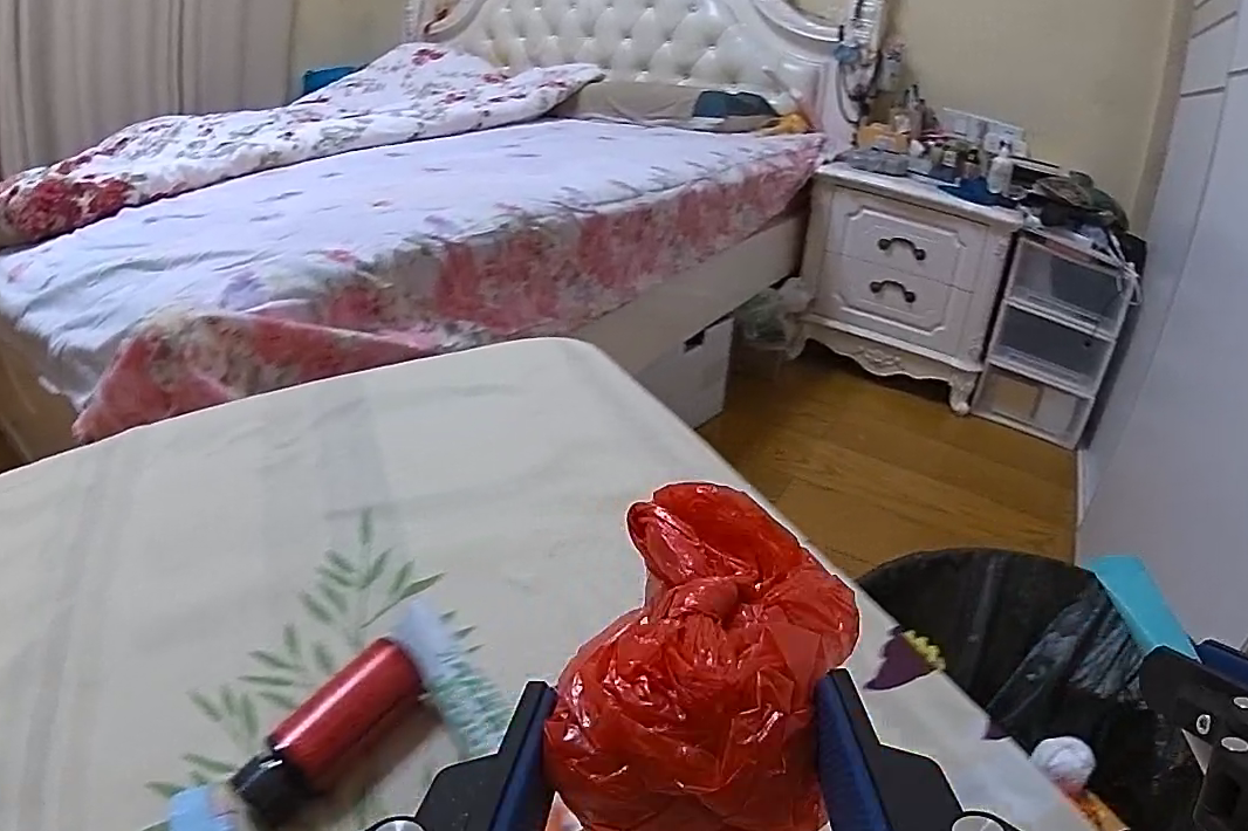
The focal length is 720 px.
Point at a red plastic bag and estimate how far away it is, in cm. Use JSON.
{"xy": [678, 736], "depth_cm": 10.4}
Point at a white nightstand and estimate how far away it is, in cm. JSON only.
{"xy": [906, 266], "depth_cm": 169.0}
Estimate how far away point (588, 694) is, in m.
0.109
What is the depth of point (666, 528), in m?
0.135
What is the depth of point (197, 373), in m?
0.452
